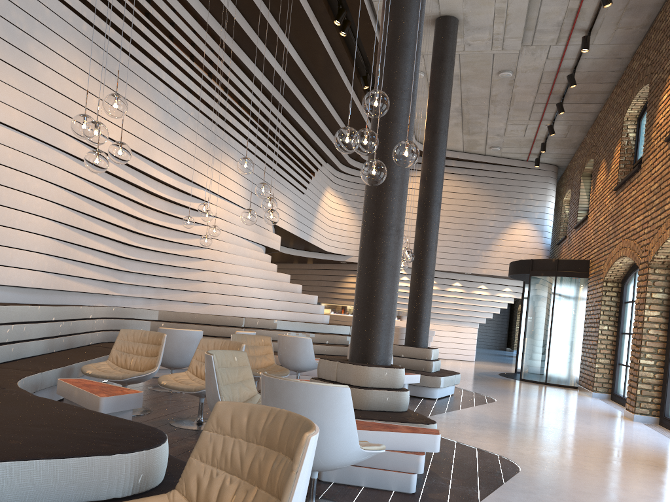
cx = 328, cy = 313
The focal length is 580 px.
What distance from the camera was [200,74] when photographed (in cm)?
869

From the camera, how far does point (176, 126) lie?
8.02 metres

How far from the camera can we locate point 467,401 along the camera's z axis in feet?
28.2

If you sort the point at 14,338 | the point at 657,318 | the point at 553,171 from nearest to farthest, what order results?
the point at 14,338 < the point at 657,318 < the point at 553,171

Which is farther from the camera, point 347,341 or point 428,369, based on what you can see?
point 347,341

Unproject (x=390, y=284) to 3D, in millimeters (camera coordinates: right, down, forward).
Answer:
(532, -244, 4903)

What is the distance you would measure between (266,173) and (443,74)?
13.0 feet

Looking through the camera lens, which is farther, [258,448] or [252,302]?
[252,302]

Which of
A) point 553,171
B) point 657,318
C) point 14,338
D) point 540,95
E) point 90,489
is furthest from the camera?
point 553,171

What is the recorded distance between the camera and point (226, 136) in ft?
31.4

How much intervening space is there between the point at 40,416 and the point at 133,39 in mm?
5904

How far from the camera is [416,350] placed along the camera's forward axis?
9002 millimetres

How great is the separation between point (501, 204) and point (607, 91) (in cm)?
552

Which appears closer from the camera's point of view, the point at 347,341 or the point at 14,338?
the point at 14,338

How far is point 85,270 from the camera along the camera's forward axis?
7047 mm

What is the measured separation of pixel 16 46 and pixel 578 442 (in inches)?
263

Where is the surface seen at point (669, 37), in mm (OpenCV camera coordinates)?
(4827, -3911, 8173)

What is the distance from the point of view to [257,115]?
10877mm

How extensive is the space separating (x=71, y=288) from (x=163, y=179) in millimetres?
2080

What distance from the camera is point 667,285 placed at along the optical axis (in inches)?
317

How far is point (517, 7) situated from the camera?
344 inches

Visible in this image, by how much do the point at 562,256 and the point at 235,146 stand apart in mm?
10575

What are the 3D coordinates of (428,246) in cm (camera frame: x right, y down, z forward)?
(160, -107, 916)
